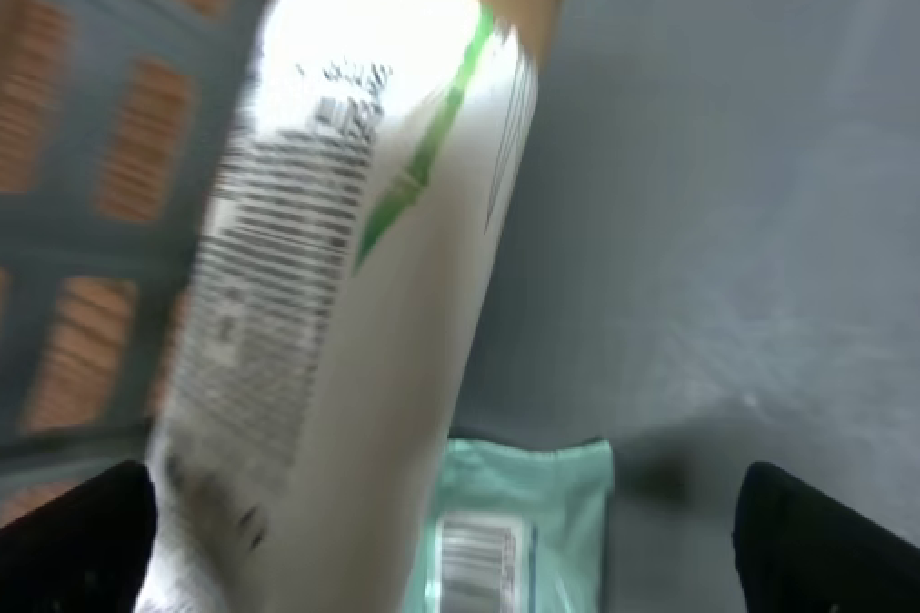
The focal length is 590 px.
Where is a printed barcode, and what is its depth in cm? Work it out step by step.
Location: (480, 539)
Edges: (437, 562), (520, 562)
Size in the image = 520 - 437 = 83 px
Real size: about 1.6 cm
Depth = focal length * real size / size in the image = 590 * 1.6 / 83 = 11.4 cm
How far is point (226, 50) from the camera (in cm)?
10.2
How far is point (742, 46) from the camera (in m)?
0.119
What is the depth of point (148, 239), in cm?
10.0
